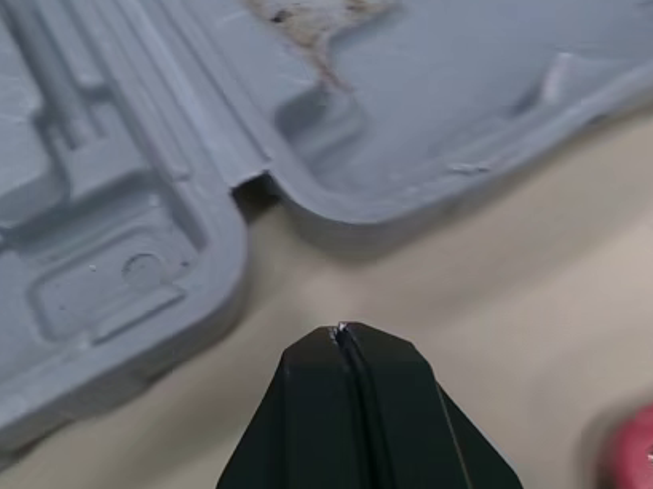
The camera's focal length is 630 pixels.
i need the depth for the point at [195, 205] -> 10.8 cm
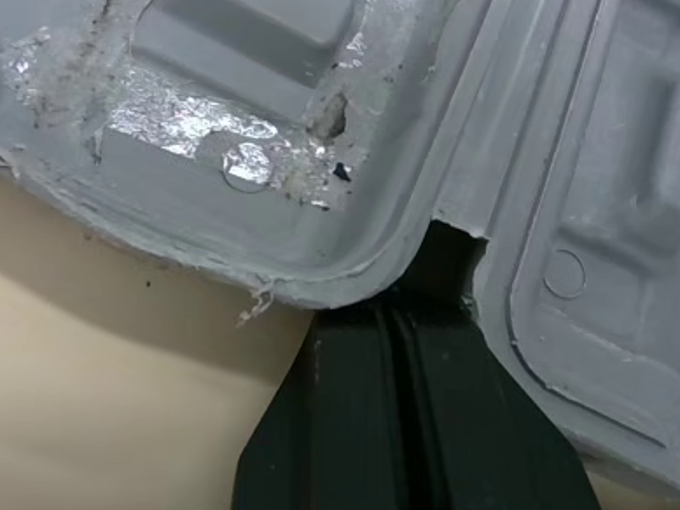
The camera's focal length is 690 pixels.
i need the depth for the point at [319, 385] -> 6.8 cm
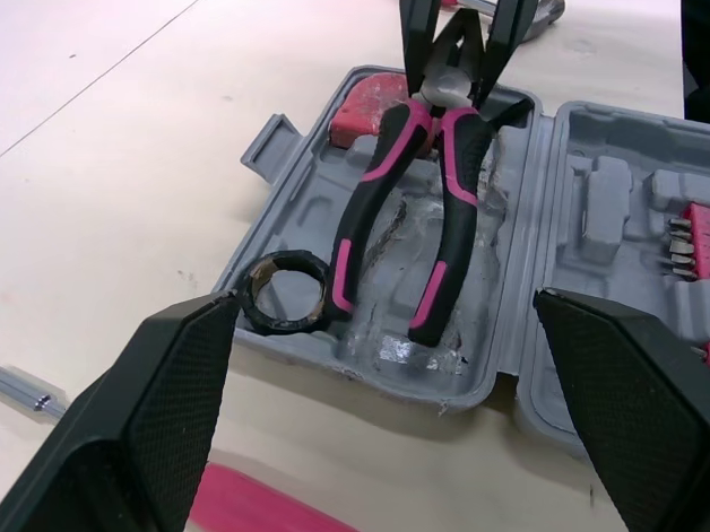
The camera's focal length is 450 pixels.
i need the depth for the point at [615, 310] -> 7.8 cm
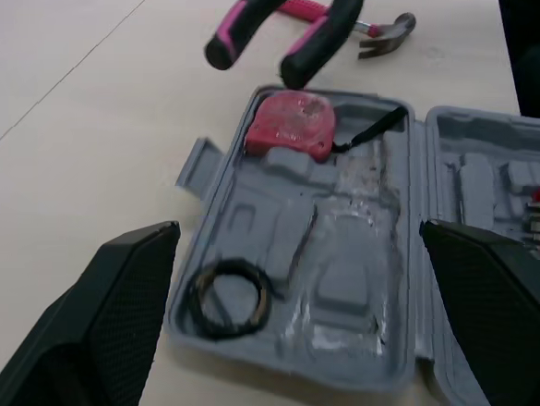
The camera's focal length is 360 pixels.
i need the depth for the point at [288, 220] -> 22.3 cm
